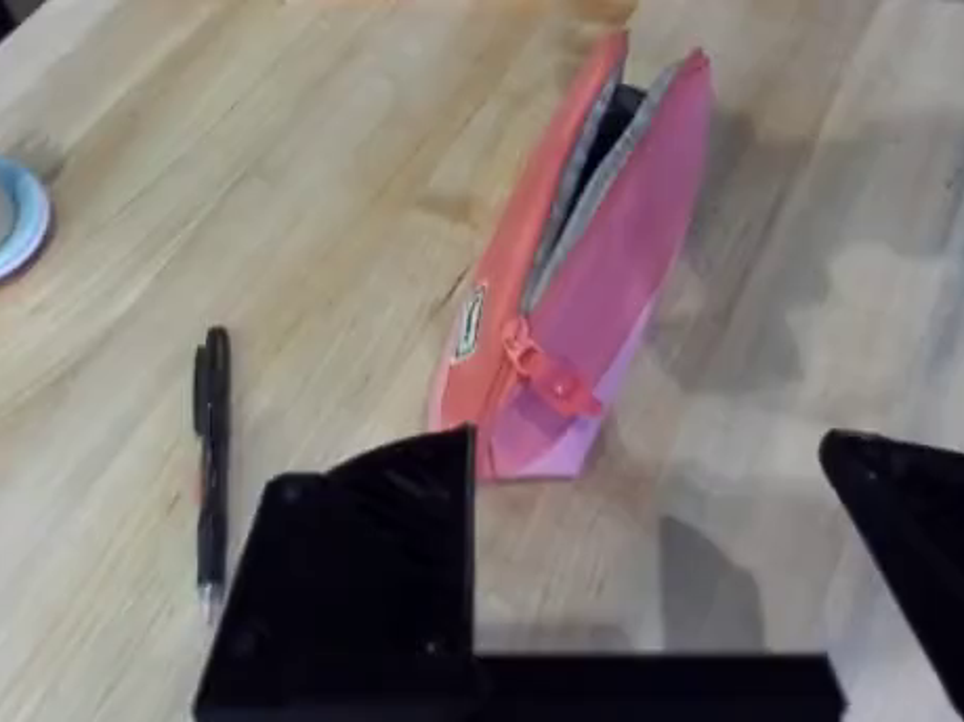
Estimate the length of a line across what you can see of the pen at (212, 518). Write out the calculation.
True span ≈ 13.8 cm
Edge pixels: (212, 328), (212, 622)
Apparent span = 622 - 328 = 294 px
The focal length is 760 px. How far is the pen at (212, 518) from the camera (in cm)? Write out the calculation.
Distance = focal length × true span / apparent span = 760 × 13.8 / 294 = 35.7 cm
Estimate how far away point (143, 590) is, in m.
0.337
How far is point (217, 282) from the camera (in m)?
0.397
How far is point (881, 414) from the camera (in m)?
0.387
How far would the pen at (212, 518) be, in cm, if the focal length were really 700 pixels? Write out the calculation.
Distance = focal length × true span / apparent span = 700 × 13.8 / 294 = 32.9 cm
